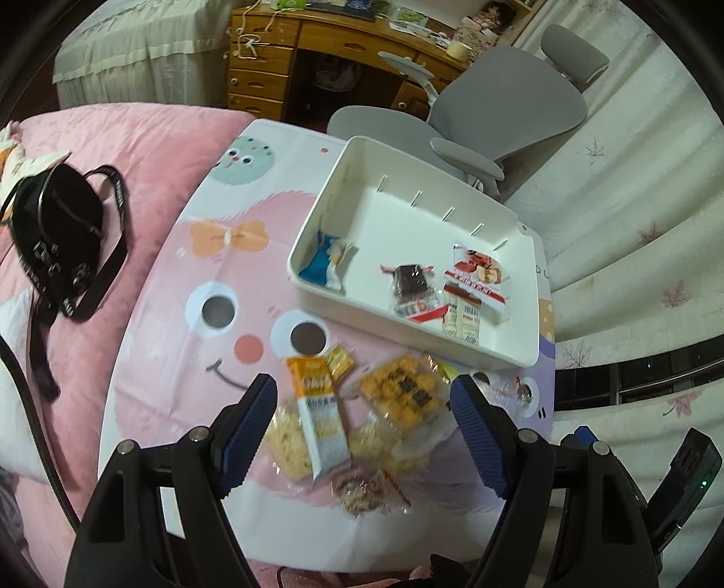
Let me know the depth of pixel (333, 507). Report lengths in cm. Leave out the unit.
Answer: 25.5
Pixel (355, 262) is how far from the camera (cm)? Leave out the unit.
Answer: 36.1
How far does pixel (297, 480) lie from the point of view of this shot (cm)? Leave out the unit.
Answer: 25.7
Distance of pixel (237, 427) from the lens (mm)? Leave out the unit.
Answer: 77
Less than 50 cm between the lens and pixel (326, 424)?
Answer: Yes.
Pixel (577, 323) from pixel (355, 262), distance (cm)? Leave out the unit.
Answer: 42.1
